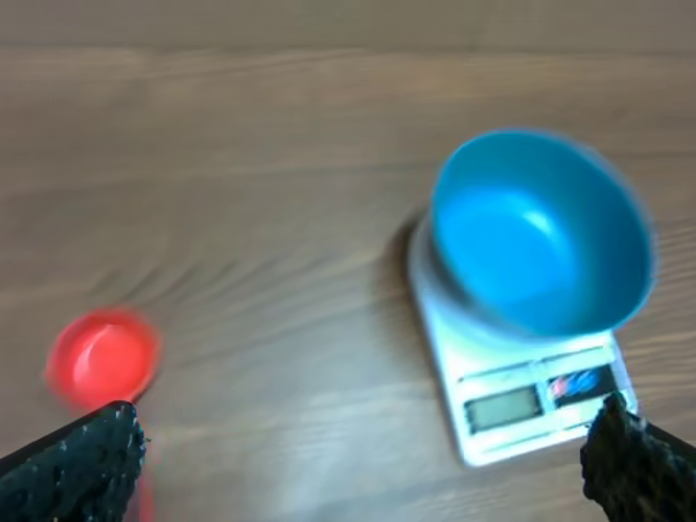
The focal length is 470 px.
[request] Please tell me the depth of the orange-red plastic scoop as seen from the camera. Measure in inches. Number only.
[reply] 12.9
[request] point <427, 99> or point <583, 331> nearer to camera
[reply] point <583, 331>
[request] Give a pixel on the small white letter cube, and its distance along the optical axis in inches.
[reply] no small white letter cube visible
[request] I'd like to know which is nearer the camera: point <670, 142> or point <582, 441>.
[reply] point <582, 441>
